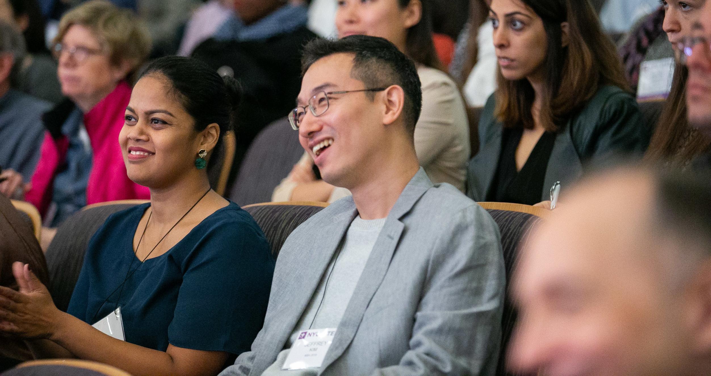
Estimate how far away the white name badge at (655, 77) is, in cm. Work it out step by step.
Opposite edges: (655, 59), (655, 100)
Real size ~ 15.9 cm
Apparent size = 100 - 59 = 41 px
Focal length ~ 1430 px
Depth = focal length * real size / apparent size = 1430 * 15.9 / 41 = 554.6 cm
